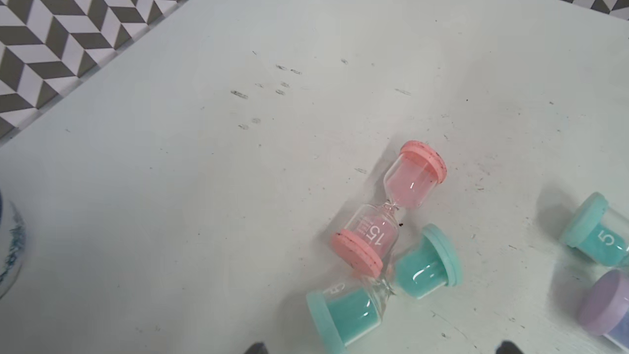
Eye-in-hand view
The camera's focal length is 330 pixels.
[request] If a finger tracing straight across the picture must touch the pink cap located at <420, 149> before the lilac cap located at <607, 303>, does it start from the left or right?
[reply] left
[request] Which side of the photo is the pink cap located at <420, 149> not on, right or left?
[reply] left
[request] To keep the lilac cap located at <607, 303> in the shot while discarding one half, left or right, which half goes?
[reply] left
